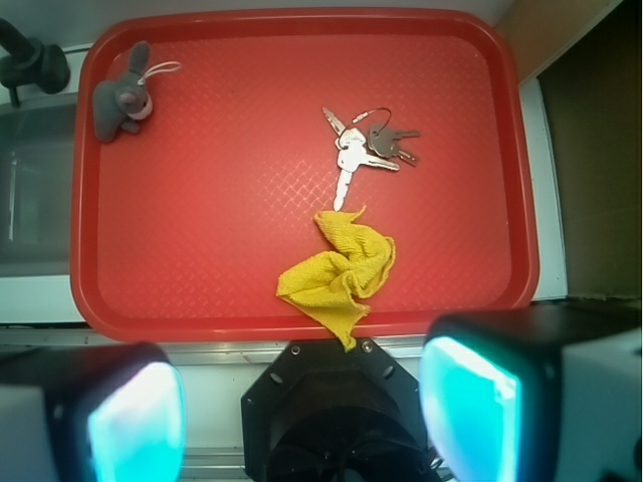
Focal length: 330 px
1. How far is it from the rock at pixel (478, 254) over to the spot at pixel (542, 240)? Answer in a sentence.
The camera can't see the rock from here.
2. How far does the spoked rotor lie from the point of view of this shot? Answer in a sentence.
I can't find the spoked rotor in this picture.
